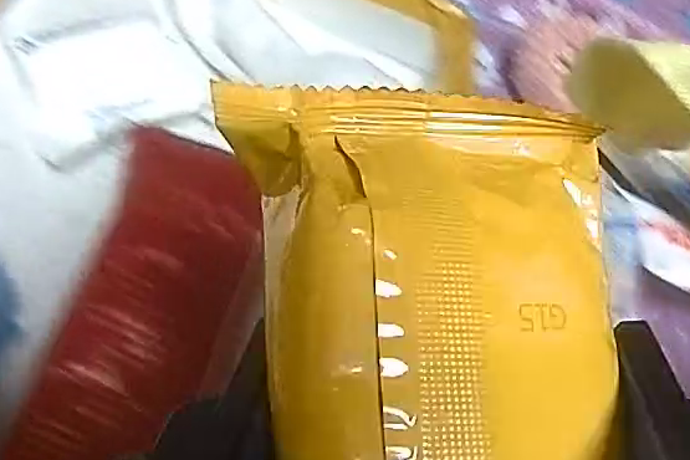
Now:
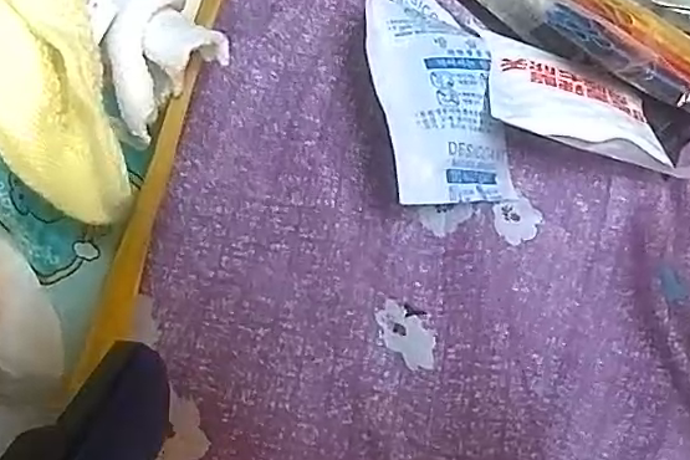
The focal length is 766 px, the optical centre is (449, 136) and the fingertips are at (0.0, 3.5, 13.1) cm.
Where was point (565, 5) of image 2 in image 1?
[687, 179]
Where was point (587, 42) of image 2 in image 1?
out of view
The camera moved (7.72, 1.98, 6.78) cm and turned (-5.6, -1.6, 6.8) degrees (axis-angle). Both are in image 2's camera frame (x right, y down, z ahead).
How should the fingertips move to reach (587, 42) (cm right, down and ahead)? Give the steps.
In image 1: out of view, so can't triangulate
Depth ~ 26.0 cm
Right of the camera = (x - centre x) * depth / focal length = (587 - 449) * 26.0 / 766 = 4.7 cm
Down from the camera = (y - centre y) * depth / focal length = (42 - 136) * 26.0 / 766 = -3.2 cm
From the fingertips = (right, down, depth) - fingertips = (4.7, -3.2, 26.0) - (0.0, 3.5, 13.1) = (4.7, -6.7, 12.9) cm
Would closing now pinch that exact spot? no
